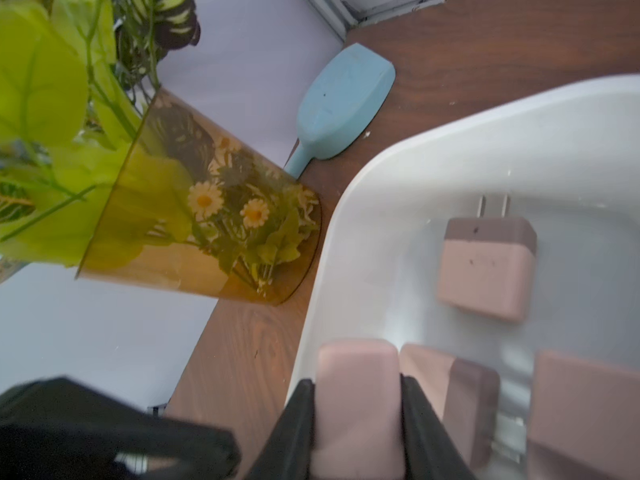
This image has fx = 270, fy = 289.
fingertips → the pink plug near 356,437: 1.6 cm
